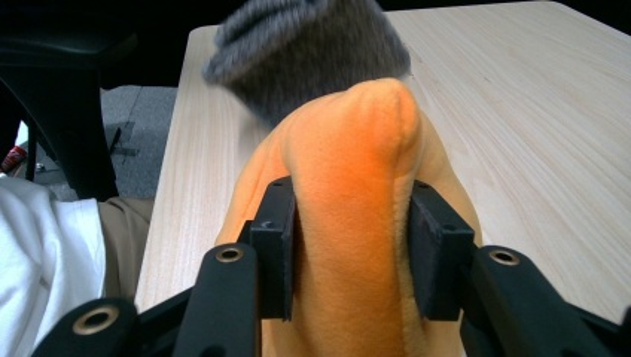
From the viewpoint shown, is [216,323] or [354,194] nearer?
[216,323]

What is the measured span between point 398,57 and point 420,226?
0.199m

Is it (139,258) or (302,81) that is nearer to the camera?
(302,81)

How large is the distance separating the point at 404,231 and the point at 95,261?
0.306 meters

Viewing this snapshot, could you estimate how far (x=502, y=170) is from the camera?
0.265 m

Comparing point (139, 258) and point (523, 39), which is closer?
point (139, 258)

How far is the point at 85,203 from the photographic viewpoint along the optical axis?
339 millimetres

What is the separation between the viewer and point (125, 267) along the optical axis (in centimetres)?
30.0

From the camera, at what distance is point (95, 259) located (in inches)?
11.45

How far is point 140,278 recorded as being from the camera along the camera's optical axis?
20.2 cm

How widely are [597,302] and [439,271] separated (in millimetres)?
185

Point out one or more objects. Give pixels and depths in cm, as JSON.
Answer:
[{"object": "orange plush", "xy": [350, 162], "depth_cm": 8.9}]

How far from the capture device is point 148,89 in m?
1.596

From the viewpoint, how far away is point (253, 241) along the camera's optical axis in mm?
73

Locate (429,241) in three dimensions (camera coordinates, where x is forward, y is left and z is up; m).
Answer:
(0.077, -0.027, -0.015)

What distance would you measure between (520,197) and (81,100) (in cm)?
46.7

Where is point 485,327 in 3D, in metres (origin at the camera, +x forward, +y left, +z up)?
(0.063, -0.034, -0.029)

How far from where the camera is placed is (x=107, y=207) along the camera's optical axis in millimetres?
333
